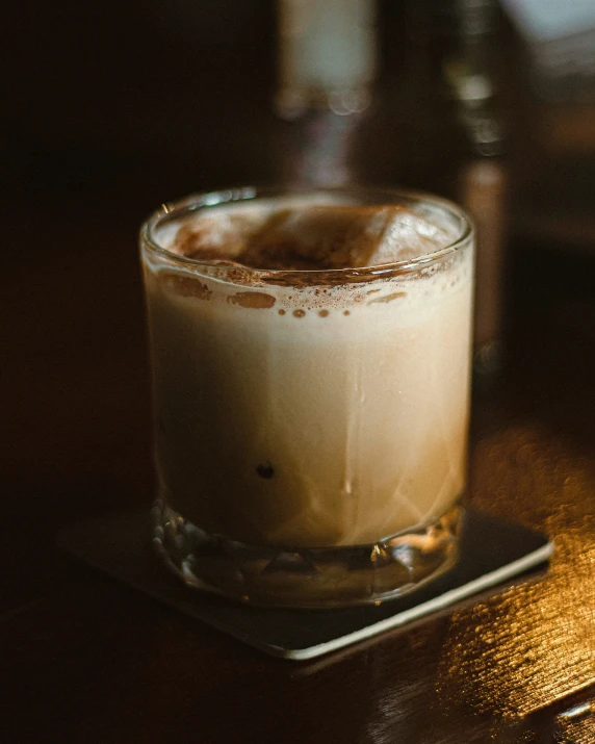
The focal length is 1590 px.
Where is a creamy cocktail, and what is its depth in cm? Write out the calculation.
Location: (309, 391)
Edge pixels: (309, 604), (312, 195)
Size in pixels = √((312 − 309)² + (604 − 195)²) = 409 px
True size ≈ 10.0 cm
Depth = focal length × true size / size in pixels = 1590 × 10.0 / 409 = 38.9 cm
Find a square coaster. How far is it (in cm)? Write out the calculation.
Location: (307, 630)
Edge pixels: (61, 546), (540, 563)
Size in pixels = √((540 − 61)² + (563 − 546)²) = 479 px
True size ≈ 12.0 cm
Depth = focal length × true size / size in pixels = 1590 × 12.0 / 479 = 39.8 cm
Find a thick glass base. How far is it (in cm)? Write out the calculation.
Location: (306, 565)
Edge pixels: (164, 559), (451, 565)
Size in pixels = √((451 − 164)² + (565 − 559)²) = 287 px
True size ≈ 7.1 cm
Depth = focal length × true size / size in pixels = 1590 × 7.1 / 287 = 39.3 cm
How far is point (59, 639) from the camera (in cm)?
37.9
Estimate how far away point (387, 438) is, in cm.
38.5
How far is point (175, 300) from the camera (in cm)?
38.6
